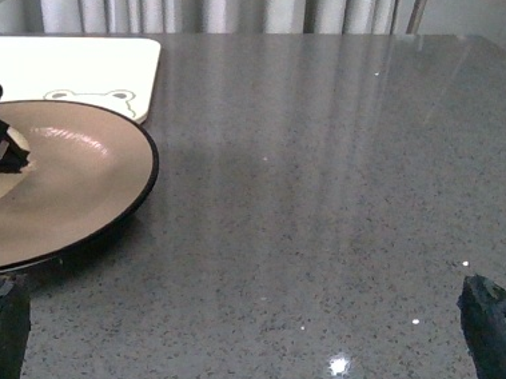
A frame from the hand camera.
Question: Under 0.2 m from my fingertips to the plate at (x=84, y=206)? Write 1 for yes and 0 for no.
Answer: 0

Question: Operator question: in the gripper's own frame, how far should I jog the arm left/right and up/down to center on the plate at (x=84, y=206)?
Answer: 0.083 m to the left, then 0.139 m down

